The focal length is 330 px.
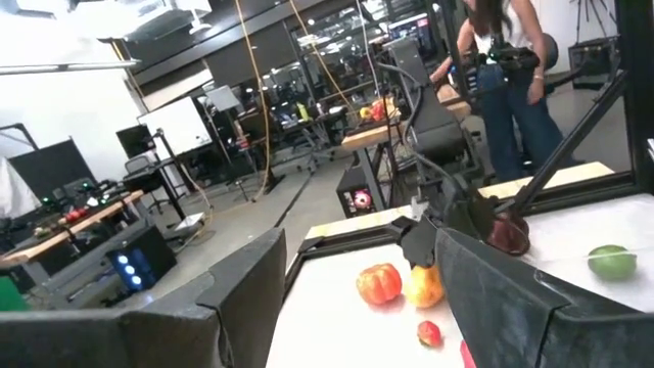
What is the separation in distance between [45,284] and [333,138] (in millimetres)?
3379

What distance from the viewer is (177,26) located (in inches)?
186.38

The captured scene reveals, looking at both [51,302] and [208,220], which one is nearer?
[51,302]

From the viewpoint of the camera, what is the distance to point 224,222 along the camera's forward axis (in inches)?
161.10

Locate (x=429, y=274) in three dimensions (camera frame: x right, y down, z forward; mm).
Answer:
(163, 142, 541)

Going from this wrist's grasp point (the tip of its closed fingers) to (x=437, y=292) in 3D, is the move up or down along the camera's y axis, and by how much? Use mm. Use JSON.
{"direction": "down", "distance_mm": 152}

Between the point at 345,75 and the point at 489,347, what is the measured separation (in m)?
4.655

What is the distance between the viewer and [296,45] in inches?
175.55

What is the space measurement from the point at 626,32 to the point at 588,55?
162.56 inches

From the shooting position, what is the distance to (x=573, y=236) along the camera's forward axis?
586 mm

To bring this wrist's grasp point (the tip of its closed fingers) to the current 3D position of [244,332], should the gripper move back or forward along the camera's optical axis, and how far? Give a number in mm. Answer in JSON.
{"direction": "back", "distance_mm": 40}

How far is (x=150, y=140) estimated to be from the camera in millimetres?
3627

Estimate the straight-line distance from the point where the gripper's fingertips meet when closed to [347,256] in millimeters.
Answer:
701

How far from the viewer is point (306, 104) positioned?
180.24 inches

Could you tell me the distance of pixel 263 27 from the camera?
4.508 m

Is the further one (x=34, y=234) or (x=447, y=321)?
(x=34, y=234)

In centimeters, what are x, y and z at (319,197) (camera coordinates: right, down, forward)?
(-12.5, 11.8, 377.2)

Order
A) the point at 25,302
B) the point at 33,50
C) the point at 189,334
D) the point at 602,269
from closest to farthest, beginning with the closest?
1. the point at 189,334
2. the point at 602,269
3. the point at 25,302
4. the point at 33,50

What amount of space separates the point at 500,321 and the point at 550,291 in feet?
0.042

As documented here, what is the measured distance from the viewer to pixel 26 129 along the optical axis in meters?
3.300

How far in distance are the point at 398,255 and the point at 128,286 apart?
10.508 feet

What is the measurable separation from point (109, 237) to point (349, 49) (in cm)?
353.5

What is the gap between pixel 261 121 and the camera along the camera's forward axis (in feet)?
14.246

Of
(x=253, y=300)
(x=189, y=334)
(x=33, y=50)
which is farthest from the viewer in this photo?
(x=33, y=50)

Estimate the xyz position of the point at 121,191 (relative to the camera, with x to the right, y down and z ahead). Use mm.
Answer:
(-2195, 45, 3444)

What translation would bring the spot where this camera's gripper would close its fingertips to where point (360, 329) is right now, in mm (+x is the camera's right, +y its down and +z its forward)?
(40, 222, 449)

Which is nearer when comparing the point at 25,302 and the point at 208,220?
the point at 25,302
